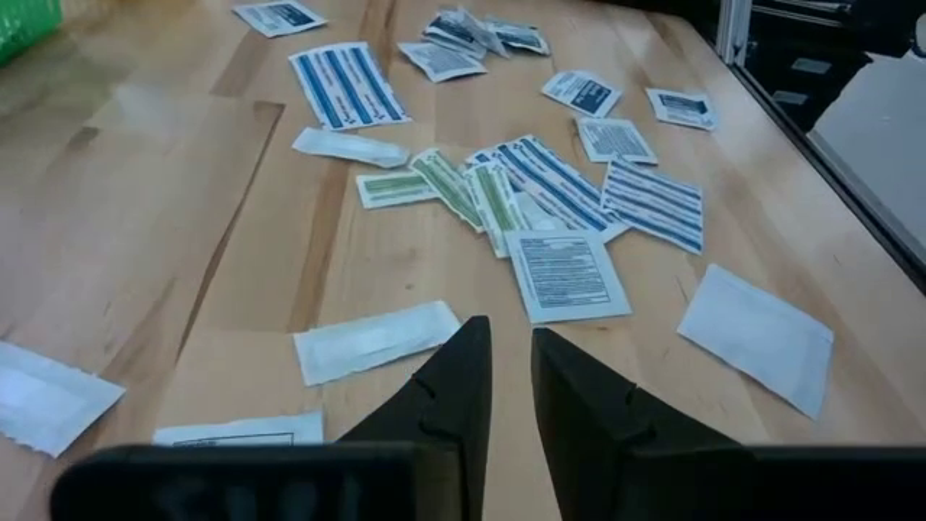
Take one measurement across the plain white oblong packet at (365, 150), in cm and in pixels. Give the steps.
Real size ≈ 6.0 cm
Edge pixels: (297, 138), (406, 158)
Size in the image = √((406 - 297)² + (158 - 138)²) = 111 px
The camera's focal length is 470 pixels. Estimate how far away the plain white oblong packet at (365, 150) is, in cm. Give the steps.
Depth = focal length · real size / size in the image = 470 · 6.0 / 111 = 25.4 cm
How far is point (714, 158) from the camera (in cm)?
31.8
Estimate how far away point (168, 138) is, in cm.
23.4
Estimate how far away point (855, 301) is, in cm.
24.3
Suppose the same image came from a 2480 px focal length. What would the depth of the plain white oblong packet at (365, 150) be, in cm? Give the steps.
Depth = focal length · real size / size in the image = 2480 · 6.0 / 111 = 134.1 cm
